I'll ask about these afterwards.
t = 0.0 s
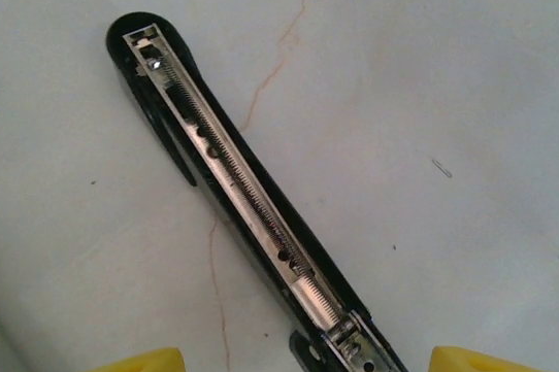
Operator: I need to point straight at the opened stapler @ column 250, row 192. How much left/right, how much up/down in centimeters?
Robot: 2.0 left, 1.6 up
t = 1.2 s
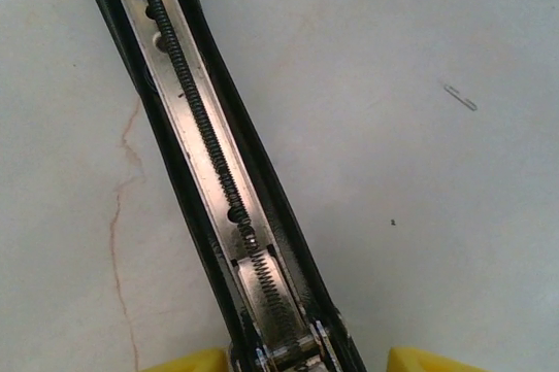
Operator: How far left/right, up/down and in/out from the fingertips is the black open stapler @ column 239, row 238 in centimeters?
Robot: 1.5 left, 2.9 up, 0.9 forward
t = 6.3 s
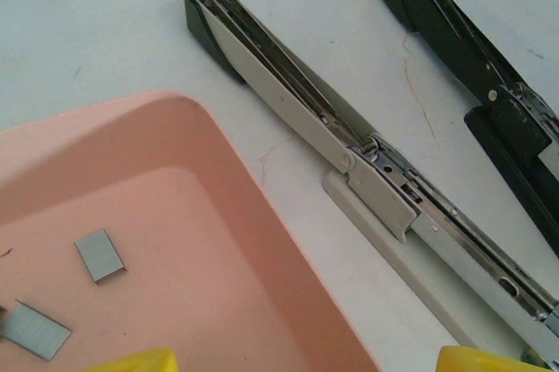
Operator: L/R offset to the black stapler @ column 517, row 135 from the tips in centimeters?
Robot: 11.6 right
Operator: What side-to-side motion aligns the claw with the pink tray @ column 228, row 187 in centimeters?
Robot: 3.2 left
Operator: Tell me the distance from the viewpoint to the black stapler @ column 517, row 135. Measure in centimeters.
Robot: 22.1
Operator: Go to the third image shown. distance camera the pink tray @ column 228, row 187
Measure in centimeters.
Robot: 16.9
